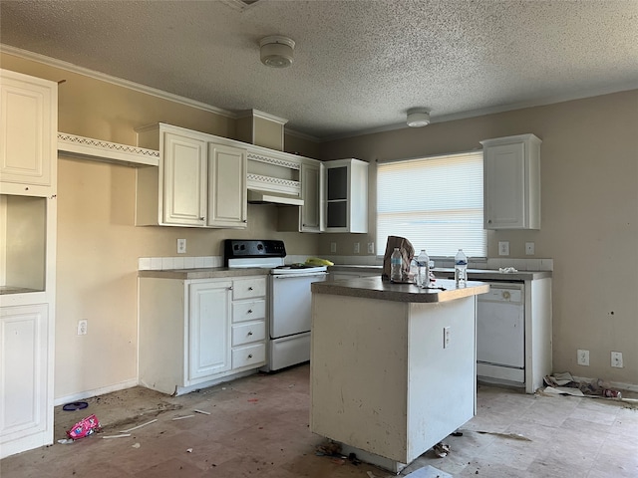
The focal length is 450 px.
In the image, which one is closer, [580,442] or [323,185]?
[580,442]

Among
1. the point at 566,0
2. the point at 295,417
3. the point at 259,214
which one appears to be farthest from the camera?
the point at 259,214

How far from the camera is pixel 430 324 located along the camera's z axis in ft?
7.73

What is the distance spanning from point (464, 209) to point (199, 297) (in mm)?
2696

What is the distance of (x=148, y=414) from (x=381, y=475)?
169cm

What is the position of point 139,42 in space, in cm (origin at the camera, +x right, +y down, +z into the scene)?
(-117, -128, 295)

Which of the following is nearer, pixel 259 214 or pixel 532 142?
pixel 532 142

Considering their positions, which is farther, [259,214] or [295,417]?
[259,214]

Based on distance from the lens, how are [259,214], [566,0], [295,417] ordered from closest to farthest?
[566,0]
[295,417]
[259,214]

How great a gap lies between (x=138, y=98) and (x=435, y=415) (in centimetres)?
328

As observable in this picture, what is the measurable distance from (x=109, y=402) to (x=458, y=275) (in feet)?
8.60

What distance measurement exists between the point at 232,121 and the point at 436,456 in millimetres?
3507

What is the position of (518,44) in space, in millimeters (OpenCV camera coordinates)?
(1303, -1270, 2947)

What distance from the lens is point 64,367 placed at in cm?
327

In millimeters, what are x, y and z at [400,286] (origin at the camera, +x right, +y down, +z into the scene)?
(447, 261, 2490)

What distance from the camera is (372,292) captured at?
7.46ft

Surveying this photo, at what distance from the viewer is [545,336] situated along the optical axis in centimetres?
385

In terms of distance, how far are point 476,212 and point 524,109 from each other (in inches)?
41.2

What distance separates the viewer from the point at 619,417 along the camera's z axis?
3029 millimetres

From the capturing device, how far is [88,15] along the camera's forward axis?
2605 mm

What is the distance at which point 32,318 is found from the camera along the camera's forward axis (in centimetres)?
255

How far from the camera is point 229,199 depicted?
13.4 ft

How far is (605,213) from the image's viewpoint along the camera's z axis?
12.3 feet
